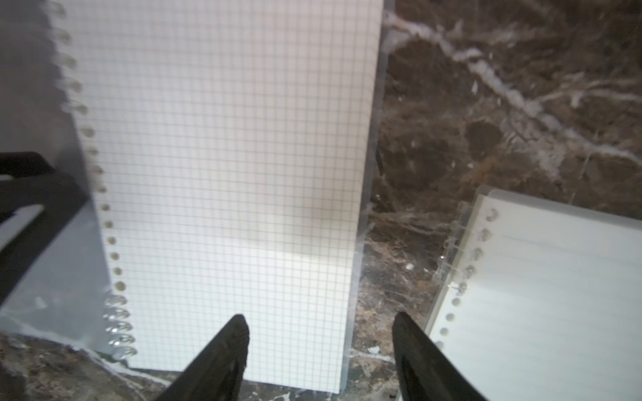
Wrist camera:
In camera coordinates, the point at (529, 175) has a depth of 0.109 m.
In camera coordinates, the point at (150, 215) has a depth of 0.134 m.
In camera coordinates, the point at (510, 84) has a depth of 0.100 m.
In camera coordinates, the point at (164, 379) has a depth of 0.168 m.
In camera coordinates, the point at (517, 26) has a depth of 0.095 m.
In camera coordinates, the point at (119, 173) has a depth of 0.129 m.
